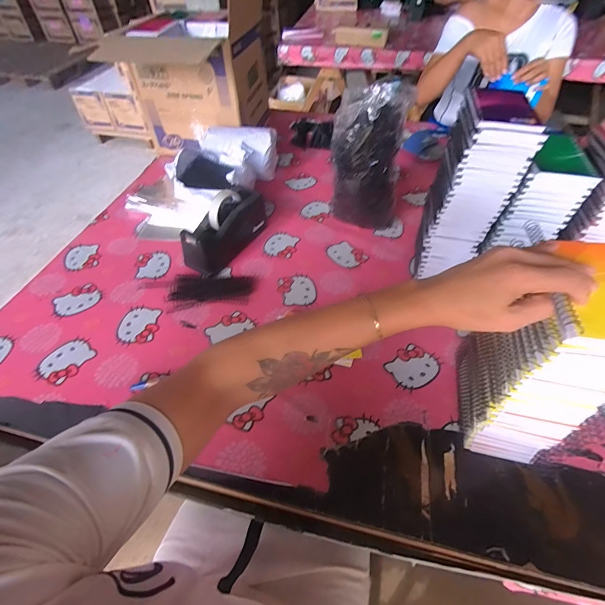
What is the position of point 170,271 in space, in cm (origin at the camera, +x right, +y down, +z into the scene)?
(-27.7, -6.4, 70.7)

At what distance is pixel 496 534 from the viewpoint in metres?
0.415

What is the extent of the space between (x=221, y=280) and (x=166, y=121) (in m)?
0.607

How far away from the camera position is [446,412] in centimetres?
51.3

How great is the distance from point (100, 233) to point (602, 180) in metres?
0.947

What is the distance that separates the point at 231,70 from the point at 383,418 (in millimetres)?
883

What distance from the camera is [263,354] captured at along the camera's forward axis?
32.2 cm

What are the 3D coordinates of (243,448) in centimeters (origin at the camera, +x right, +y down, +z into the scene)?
(-8.4, 20.8, 48.0)

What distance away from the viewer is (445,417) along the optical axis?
508 millimetres

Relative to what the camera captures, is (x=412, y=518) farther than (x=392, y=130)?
No

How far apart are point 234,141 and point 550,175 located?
0.699 meters

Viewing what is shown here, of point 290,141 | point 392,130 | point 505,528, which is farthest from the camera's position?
point 290,141

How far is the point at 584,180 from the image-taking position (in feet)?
1.558

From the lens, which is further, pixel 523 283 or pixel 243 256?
pixel 243 256

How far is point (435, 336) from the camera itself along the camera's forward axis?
601mm

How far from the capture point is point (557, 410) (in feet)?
1.177

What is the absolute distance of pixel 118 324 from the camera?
0.622 m

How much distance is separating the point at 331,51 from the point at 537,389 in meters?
2.250

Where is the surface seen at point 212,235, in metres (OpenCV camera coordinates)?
(-0.181, -0.134, 0.677)

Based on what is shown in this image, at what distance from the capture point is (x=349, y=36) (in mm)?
1923

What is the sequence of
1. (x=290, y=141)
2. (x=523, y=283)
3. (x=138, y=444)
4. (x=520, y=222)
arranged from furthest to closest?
(x=290, y=141) > (x=520, y=222) > (x=523, y=283) > (x=138, y=444)

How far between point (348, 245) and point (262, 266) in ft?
0.658
